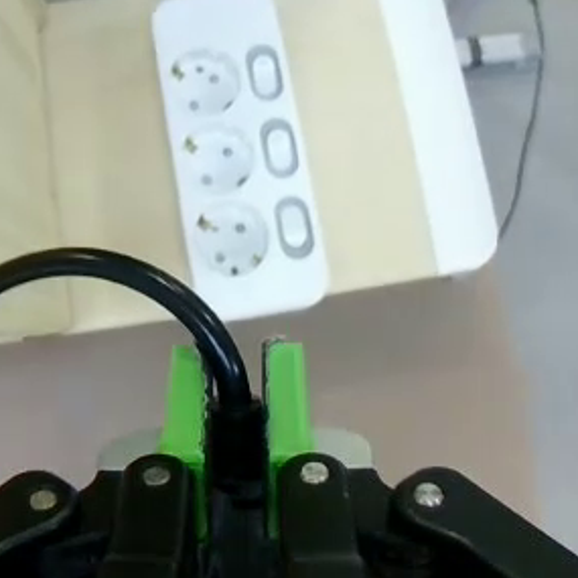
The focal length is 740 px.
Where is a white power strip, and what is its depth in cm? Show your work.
Pixel: (250, 220)
Edges: (173, 163), (302, 141)
Span in pixels = sqrt((302 - 173)^2 + (163 - 141)^2) = 131 px
Real span: about 6.9 cm
Depth = focal length * real span / span in pixels = 740 * 6.9 / 131 = 39.0 cm
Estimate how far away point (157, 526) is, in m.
0.093
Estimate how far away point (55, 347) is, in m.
0.449
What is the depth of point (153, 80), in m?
0.429
